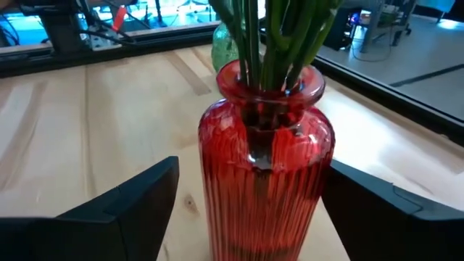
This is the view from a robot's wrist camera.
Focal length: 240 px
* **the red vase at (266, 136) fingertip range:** 3 cm.
